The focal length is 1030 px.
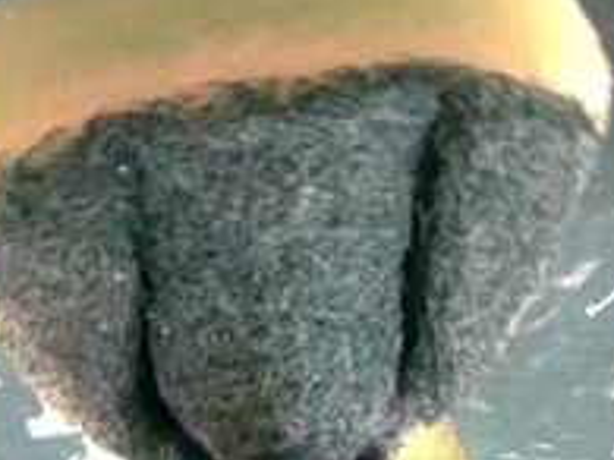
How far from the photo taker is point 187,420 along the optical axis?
0.088 m

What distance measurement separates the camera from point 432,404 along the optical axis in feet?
0.312

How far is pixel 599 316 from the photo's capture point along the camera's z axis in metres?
0.192

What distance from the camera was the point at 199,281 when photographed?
84 mm

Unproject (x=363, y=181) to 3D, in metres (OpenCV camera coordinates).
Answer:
(0.005, -0.004, 0.082)

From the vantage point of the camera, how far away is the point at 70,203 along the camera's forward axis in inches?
3.16

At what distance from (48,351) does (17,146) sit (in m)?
0.018

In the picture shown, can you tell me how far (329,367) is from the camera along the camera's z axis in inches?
3.43

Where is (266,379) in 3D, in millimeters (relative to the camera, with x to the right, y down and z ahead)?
(-3, 12, 86)

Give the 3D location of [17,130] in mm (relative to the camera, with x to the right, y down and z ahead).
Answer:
(-23, -8, 80)

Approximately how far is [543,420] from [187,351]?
0.426 feet

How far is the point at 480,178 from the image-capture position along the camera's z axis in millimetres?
86

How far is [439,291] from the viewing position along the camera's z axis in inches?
3.51

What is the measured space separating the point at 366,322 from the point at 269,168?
0.055ft

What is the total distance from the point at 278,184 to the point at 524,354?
0.124m

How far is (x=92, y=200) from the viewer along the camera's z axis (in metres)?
0.080
